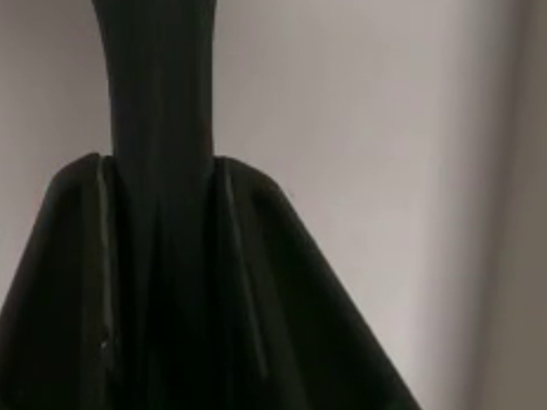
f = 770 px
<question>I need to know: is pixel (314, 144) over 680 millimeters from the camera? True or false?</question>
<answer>false</answer>
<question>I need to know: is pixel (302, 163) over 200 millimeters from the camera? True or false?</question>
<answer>true</answer>
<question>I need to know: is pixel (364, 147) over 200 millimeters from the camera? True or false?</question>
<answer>true</answer>
